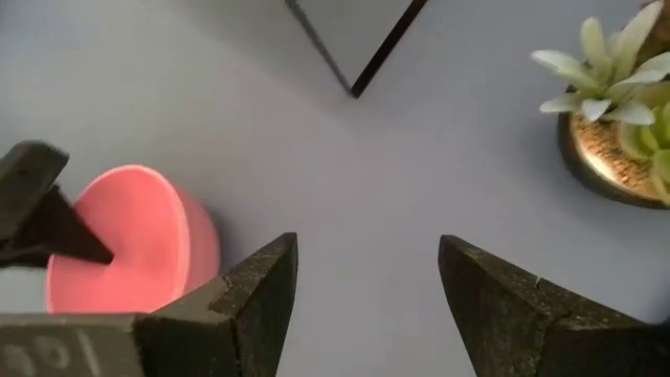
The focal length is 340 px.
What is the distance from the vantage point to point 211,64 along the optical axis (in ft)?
1.186

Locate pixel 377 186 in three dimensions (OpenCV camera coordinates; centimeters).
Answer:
(3.2, -0.4, 28.6)

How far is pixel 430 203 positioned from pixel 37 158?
0.919 ft

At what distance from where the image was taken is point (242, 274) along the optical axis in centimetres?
7.8

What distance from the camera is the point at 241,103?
342mm

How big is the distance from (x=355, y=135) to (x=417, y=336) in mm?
171

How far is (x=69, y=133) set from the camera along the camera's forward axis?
1.351ft

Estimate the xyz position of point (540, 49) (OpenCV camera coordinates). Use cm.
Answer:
(15.9, -11.2, 26.6)

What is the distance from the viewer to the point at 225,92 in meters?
0.350

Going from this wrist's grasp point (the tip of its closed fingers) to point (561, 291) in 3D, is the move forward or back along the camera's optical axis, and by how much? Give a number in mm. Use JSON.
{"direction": "back", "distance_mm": 43}

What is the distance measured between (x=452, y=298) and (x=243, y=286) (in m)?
0.057

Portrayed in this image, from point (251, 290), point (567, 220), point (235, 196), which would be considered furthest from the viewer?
point (235, 196)

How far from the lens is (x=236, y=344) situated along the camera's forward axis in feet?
0.210

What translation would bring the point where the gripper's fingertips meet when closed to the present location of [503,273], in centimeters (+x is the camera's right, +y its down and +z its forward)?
(2.6, 0.0, -3.4)

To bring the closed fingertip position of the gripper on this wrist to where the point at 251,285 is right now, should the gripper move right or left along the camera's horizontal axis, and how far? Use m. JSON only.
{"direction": "left", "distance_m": 0.029}

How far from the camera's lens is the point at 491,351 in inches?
2.94

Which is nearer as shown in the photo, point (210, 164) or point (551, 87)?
point (551, 87)

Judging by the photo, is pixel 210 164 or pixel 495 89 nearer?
pixel 495 89

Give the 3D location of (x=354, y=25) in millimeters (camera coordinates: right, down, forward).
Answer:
(14, -155, 317)

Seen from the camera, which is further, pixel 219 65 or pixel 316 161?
pixel 219 65

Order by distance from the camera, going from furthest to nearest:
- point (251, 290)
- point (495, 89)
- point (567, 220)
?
point (495, 89) > point (567, 220) > point (251, 290)

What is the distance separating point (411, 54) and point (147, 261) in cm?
29.6

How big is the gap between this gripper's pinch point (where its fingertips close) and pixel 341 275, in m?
0.182

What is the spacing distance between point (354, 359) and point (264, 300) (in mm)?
223

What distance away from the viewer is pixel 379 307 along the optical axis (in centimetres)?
27.0

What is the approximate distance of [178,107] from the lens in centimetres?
36.6

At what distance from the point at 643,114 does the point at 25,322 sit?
0.723 ft
